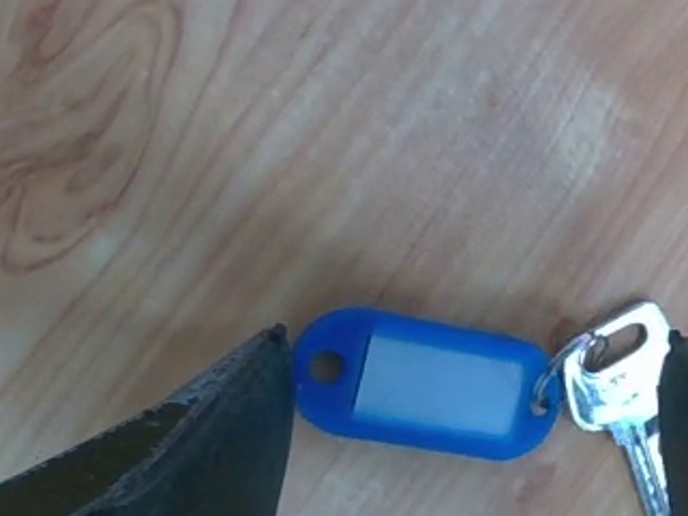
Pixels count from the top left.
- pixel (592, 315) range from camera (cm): 17
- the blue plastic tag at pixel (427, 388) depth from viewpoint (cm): 16
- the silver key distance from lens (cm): 17
